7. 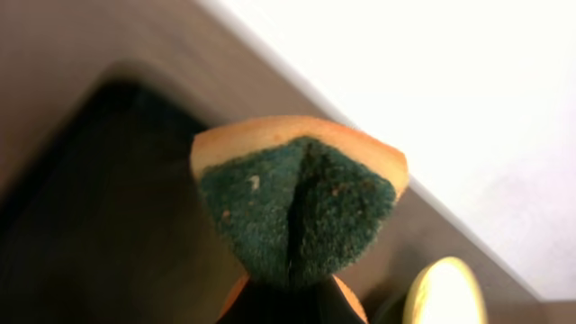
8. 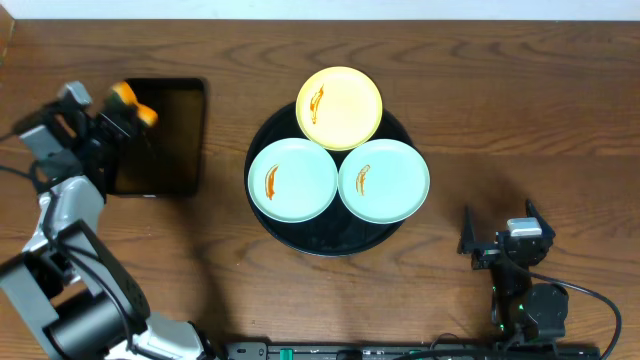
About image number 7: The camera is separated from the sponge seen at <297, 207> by 6.6 centimeters.
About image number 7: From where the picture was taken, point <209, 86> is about 29.7 centimeters away.
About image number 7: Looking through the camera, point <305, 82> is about 42.5 centimeters away.
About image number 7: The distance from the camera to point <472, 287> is 42.9 centimeters.
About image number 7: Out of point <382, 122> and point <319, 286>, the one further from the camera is point <382, 122>.
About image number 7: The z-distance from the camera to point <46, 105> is 19.1 centimeters.
